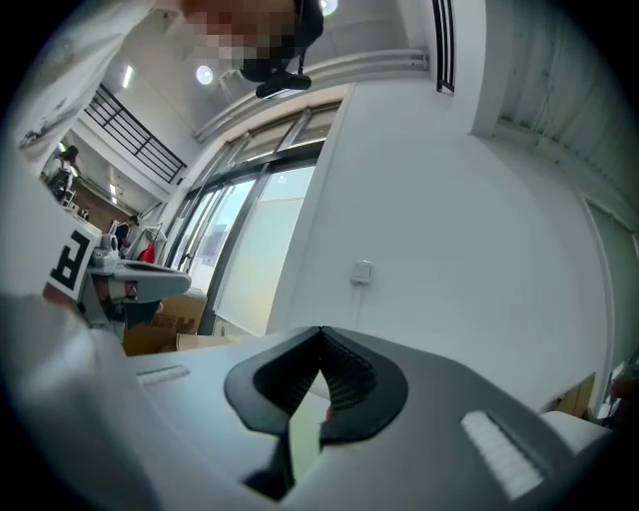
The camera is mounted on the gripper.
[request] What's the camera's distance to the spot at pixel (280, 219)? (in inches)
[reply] Estimated at 52.3 inches.
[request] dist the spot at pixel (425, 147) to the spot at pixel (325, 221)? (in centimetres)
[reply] Around 82.0 centimetres.
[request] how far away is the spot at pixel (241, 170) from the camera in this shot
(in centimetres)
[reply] I'd estimate 187.3 centimetres.
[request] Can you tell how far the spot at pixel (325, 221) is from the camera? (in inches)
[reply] That's 29.5 inches.
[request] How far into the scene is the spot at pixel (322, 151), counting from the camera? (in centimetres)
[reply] Maybe 98.0 centimetres.
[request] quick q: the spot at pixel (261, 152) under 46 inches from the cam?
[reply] no
